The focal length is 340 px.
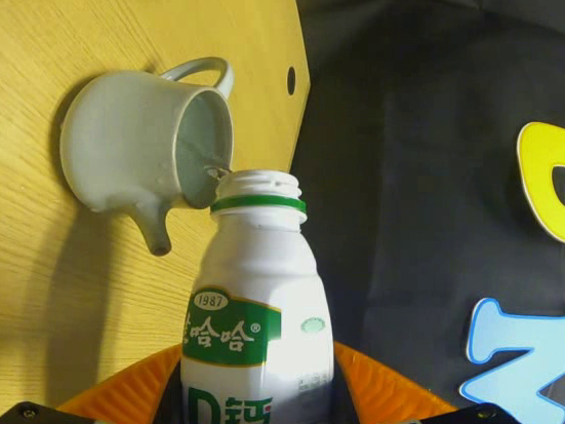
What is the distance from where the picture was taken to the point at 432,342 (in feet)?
1.313

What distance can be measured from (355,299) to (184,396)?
1.322 feet

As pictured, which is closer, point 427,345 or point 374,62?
point 427,345

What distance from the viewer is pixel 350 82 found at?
57.3 centimetres

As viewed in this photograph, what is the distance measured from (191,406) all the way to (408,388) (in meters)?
0.076

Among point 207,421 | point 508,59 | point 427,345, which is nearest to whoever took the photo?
point 207,421

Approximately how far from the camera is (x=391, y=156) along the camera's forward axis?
21.59 inches

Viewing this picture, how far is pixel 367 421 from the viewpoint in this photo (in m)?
0.076

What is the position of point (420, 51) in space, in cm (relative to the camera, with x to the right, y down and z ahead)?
(28.4, -35.8, 53.5)

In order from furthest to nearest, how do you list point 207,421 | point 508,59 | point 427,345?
point 508,59, point 427,345, point 207,421

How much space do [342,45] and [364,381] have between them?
2.144 feet

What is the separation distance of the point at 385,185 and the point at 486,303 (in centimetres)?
27.6

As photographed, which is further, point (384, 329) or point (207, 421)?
point (384, 329)

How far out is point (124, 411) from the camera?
73 millimetres

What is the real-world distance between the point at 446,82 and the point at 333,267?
0.452 metres

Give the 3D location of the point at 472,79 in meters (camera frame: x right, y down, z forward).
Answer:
(0.384, -0.293, 0.517)

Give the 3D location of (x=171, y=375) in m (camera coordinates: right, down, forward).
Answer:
(-0.039, 0.068, 0.100)

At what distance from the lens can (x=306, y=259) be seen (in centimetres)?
11.5

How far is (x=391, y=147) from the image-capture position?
556 mm

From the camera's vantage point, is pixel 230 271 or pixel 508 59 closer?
pixel 230 271

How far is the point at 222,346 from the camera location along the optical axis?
0.093m

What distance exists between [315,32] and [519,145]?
0.475 meters

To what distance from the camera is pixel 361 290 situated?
468 mm
